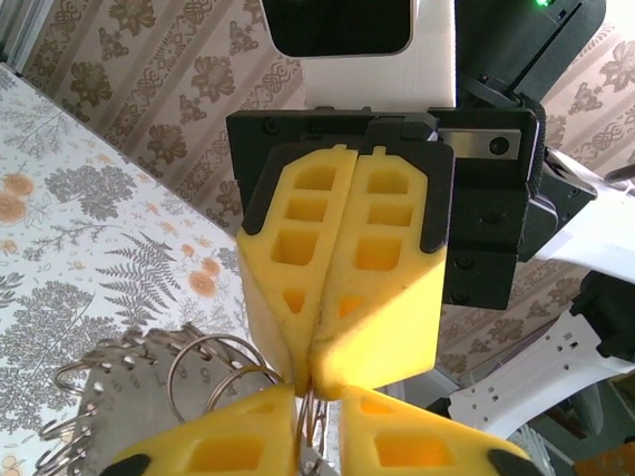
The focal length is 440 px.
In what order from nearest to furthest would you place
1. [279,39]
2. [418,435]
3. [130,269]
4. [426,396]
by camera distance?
[418,435] → [279,39] → [130,269] → [426,396]

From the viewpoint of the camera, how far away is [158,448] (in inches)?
2.56

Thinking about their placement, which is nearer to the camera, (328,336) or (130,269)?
(328,336)

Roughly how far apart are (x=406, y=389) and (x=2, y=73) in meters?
0.783

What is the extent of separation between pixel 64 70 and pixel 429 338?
748 mm

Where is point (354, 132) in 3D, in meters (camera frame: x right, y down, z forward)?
(0.012, -0.034, 0.139)

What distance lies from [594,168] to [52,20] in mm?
842

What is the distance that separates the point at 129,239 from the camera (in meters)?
0.540

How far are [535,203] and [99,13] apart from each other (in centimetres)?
64.6

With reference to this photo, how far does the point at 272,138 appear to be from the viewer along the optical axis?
14.7 centimetres

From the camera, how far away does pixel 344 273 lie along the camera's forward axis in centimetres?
9.5

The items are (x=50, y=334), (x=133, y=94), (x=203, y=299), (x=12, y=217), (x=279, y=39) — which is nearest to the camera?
(x=279, y=39)

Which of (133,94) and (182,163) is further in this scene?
(182,163)

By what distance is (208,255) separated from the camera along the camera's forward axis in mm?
628

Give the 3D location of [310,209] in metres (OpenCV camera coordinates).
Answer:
(-0.002, -0.007, 0.111)

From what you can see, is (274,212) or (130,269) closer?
(274,212)

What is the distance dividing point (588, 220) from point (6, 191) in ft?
1.773

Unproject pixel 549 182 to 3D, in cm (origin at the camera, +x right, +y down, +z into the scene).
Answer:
(12.9, -3.1, 24.1)

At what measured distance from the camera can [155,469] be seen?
0.060 metres

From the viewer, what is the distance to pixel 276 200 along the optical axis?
113 millimetres

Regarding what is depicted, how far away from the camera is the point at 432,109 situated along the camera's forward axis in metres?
0.147

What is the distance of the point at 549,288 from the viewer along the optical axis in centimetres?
79.6

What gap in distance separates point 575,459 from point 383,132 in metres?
3.944
